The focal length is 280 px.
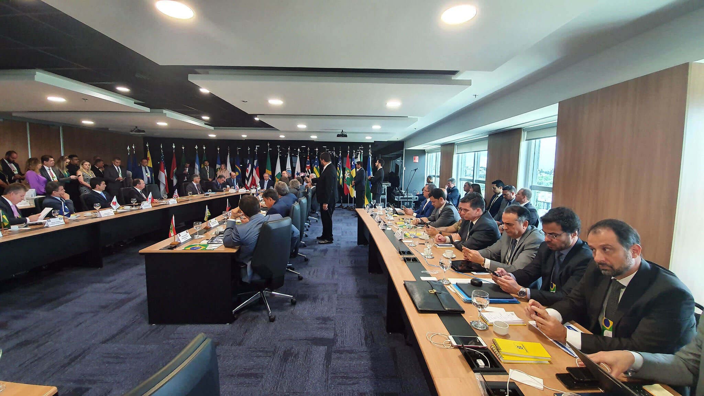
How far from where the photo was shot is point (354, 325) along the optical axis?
2664 millimetres

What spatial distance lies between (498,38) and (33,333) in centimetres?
464

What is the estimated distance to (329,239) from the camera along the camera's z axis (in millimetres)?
5520

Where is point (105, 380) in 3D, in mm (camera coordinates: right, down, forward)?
(-1753, 1296, 1960)

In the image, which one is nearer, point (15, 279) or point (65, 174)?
point (15, 279)

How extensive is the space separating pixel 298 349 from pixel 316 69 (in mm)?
2900

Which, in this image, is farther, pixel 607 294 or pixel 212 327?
pixel 212 327

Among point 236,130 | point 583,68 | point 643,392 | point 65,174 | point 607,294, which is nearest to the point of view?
point 643,392

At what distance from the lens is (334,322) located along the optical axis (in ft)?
8.86

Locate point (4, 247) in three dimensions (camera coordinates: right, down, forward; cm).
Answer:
(-368, 52, 292)

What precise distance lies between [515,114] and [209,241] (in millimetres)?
4404

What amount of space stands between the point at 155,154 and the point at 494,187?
11622mm

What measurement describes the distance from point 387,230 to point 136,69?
149 inches

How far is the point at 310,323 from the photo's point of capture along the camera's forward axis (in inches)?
106

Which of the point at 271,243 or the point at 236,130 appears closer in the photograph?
the point at 271,243

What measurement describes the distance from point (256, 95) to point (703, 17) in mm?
4169

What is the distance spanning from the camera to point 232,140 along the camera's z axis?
420 inches

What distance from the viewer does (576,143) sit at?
116 inches

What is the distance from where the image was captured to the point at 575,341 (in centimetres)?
121

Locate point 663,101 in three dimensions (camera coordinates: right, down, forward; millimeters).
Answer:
(2348, -727, 2080)

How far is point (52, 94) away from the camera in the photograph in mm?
4152

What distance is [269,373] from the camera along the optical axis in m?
2.04

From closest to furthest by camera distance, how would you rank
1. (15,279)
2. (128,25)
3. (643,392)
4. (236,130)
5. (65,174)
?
(643,392) < (128,25) < (15,279) < (65,174) < (236,130)
